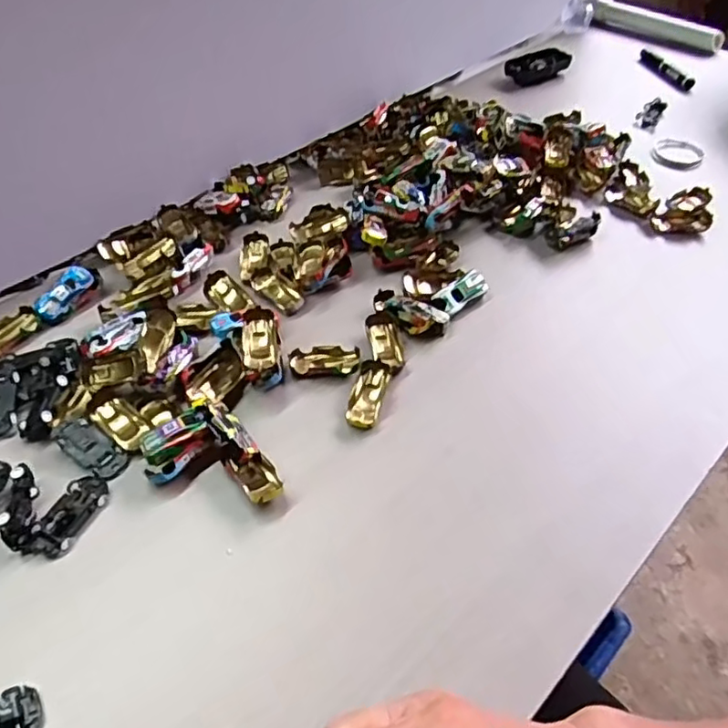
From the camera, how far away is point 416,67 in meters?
0.96

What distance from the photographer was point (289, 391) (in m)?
0.55

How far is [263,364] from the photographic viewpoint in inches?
20.69

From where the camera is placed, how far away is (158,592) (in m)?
0.43

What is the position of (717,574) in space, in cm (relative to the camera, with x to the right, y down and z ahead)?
(66.8, 39.7, 118.0)

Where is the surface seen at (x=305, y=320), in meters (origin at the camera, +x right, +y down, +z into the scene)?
(-0.058, -0.043, 0.614)

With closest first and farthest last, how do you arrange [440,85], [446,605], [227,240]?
[446,605], [227,240], [440,85]

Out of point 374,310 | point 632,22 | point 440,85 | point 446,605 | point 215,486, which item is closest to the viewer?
point 446,605

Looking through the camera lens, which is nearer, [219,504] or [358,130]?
[219,504]

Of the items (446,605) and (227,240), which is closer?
(446,605)

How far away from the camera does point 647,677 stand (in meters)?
1.08

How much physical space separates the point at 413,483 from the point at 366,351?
0.420 ft

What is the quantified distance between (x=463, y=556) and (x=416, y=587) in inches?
1.70

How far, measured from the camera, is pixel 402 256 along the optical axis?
658 mm

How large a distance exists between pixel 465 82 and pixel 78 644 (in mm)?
894

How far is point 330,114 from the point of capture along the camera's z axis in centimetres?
84.6

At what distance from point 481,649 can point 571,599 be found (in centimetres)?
7.4

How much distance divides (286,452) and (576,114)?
63.3 cm

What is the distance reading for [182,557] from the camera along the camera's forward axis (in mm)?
445

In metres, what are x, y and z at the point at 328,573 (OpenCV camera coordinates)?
(-0.025, 0.148, 0.443)

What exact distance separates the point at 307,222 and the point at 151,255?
0.17 m

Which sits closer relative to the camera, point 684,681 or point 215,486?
point 215,486

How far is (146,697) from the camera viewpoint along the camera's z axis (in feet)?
1.26
